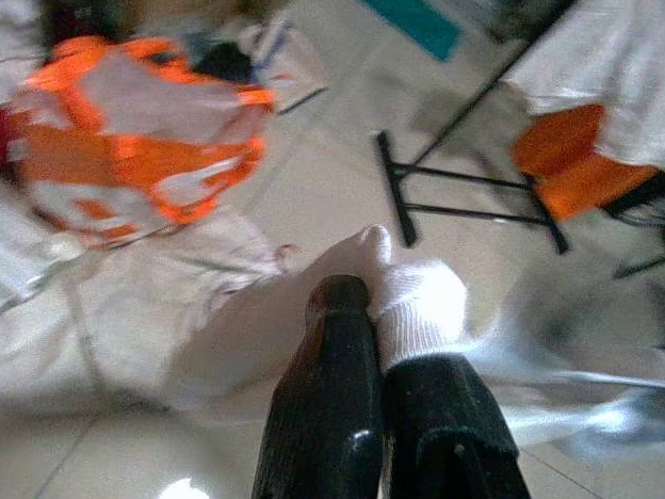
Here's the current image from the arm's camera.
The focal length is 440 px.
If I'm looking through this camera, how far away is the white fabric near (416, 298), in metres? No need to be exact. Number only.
0.08

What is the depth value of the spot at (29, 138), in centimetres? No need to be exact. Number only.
57

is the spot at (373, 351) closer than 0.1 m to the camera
yes

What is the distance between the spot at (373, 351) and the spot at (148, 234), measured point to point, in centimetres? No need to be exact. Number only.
82

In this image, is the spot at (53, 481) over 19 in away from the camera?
yes

